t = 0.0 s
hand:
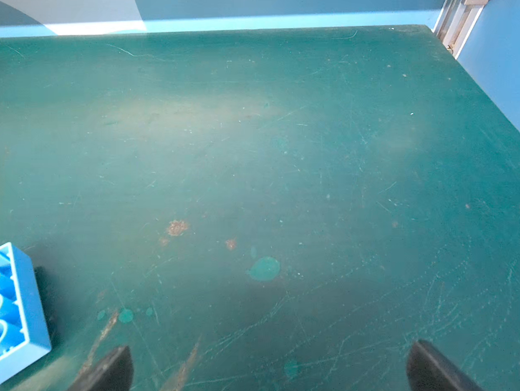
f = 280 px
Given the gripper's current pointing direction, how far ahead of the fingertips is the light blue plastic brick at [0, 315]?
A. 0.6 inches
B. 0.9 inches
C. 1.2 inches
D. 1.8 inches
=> D
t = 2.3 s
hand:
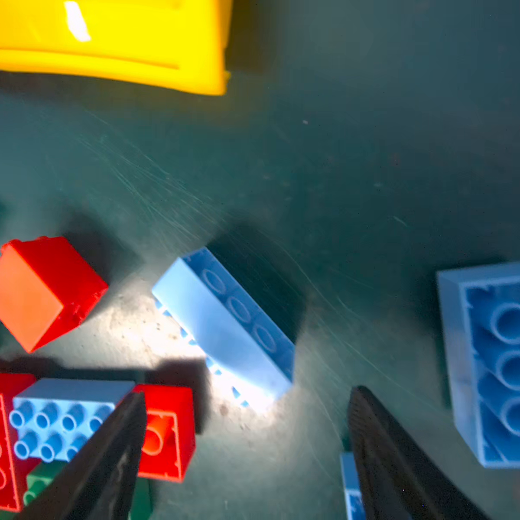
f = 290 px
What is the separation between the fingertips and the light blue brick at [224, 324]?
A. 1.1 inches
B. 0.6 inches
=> A
